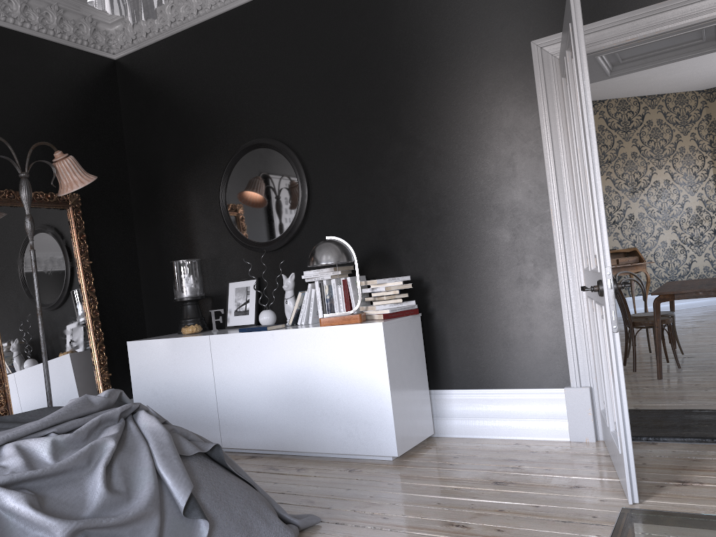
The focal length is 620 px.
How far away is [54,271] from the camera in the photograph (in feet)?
16.6

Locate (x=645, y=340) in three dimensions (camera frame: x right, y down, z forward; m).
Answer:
(3.62, 0.76, 7.82)

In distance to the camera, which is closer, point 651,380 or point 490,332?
point 490,332

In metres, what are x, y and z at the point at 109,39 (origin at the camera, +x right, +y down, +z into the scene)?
(-2.33, -2.27, 5.82)

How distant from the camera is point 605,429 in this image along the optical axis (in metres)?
3.62

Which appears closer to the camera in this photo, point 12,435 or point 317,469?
point 12,435

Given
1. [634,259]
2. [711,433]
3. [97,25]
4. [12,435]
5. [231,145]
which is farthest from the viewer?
[634,259]

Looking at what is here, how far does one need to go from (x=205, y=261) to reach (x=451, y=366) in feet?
7.96

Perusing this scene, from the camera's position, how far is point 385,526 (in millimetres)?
2892

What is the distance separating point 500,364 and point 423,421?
646 mm

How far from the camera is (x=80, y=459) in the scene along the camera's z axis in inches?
89.5

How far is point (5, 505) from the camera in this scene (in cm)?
200

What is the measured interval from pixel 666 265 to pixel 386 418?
30.0ft

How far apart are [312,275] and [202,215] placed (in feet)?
5.07

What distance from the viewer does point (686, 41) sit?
153 inches

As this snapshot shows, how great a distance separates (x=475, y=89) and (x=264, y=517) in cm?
296

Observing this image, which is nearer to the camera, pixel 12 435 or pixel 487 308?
pixel 12 435

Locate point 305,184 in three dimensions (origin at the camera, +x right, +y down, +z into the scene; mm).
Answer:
(-406, -747, 4828)

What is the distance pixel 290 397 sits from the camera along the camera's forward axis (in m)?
4.24

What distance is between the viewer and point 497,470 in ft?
11.5

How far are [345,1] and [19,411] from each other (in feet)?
12.8

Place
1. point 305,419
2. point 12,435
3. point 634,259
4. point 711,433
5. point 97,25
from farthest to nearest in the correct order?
point 634,259 > point 97,25 > point 305,419 > point 711,433 > point 12,435

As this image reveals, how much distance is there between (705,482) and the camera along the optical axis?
2.98 m
